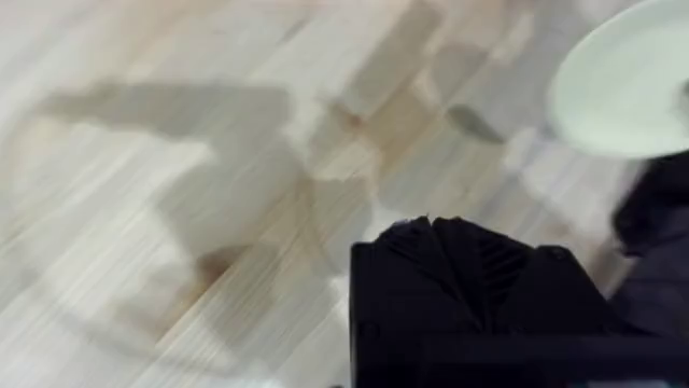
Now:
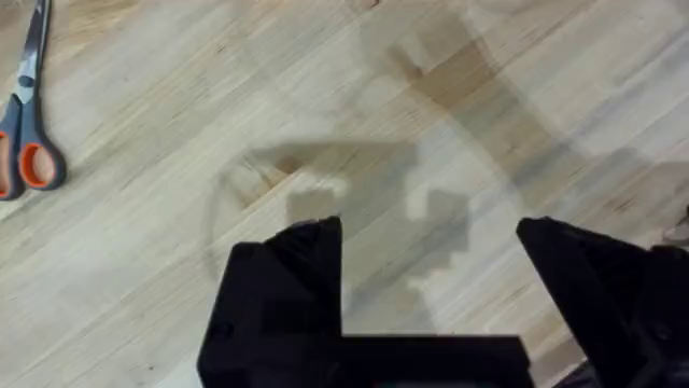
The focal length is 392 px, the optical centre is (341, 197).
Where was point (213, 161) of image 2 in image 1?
[96, 288]
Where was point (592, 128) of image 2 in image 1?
[533, 157]
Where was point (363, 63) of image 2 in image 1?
[289, 117]
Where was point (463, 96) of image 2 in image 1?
[410, 142]
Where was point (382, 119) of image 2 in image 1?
[323, 185]
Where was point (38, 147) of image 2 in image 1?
out of view
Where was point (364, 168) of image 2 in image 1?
[310, 250]
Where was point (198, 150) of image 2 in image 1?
[67, 279]
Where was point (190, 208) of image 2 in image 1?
[71, 364]
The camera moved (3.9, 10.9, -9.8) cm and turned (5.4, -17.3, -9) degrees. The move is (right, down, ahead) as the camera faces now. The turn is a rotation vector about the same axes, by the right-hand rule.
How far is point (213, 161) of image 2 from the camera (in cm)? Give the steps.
Match in image 1: (96, 288)
Lens distortion: small
Without the rotation = (96, 288) rotated by (-5.4, 17.3, 9) degrees = (222, 287)
Parallax in y = 287 − 161 = 126 px
Pixels from centre = 287 − 197 = 90 px
Depth = (focal length × move down − pixels from centre × move ahead) ÷ parallax = (392 × 10.9 − 90 × (-9.8)) ÷ 126 = (4272.8 − (-882)) ÷ 126 = 5154.8 ÷ 126 = 40.9 cm
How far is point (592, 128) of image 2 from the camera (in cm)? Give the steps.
Match in image 1: (533, 157)
Lens distortion: small
Without the rotation = (533, 157) rotated by (-5.4, 17.3, 9) degrees = (713, 238)
Parallax in x = 713 − 592 = 121 px
Pixels from centre = 713 − 341 = 372 px
Depth = (focal length × move right − pixels from centre × move ahead) ÷ parallax = (392 × 3.9 − 372 × (-9.8)) ÷ 121 = (1528.8 − (-3645.6)) ÷ 121 = 5174.4 ÷ 121 = 42.8 cm
